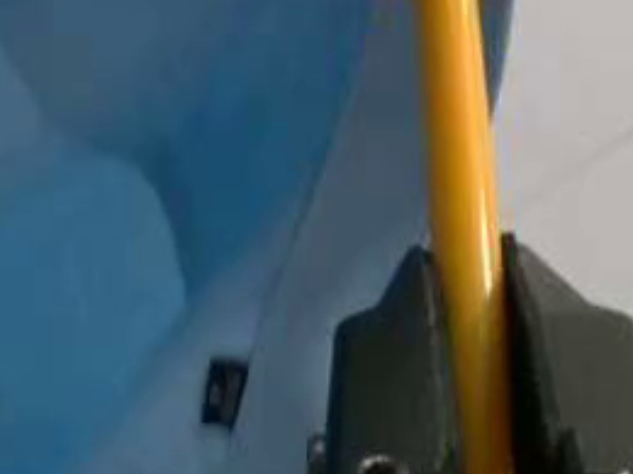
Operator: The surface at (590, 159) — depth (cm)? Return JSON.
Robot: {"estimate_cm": 60.5}
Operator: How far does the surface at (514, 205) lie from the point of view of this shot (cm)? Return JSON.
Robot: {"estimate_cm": 61.1}
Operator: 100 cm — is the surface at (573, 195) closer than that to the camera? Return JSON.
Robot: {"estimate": true}
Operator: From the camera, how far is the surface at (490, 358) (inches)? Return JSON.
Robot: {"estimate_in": 4.6}
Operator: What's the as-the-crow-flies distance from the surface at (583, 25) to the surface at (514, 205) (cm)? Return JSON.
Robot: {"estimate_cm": 12.7}
